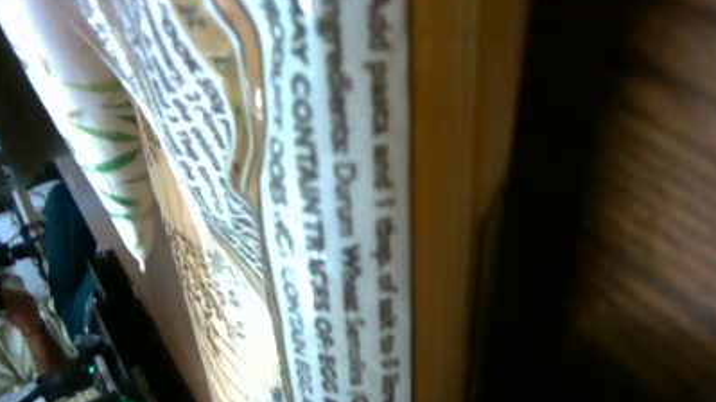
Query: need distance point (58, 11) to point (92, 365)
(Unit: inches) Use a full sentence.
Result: As the crow flies, point (58, 11) to point (92, 365) is 12.2in.
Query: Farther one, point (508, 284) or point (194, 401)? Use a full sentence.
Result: Between point (508, 284) and point (194, 401), the greater distance from the camera belongs to point (194, 401).
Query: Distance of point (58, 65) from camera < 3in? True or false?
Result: false
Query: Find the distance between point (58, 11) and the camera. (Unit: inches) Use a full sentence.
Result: From where the picture was taken, point (58, 11) is about 5.0in away.
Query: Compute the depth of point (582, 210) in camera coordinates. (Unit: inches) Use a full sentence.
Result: Along the camera's viewing axis, point (582, 210) is 2.6in out.
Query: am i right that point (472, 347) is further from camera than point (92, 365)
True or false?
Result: false
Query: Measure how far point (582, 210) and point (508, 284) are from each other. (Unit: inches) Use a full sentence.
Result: From point (582, 210) to point (508, 284) it is 0.7in.
